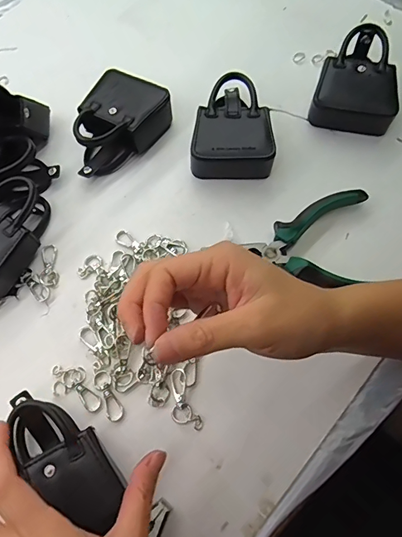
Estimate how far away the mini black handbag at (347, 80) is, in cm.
42.1
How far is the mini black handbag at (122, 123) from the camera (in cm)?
41.9
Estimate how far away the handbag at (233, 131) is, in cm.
41.3
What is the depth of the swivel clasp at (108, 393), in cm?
33.4
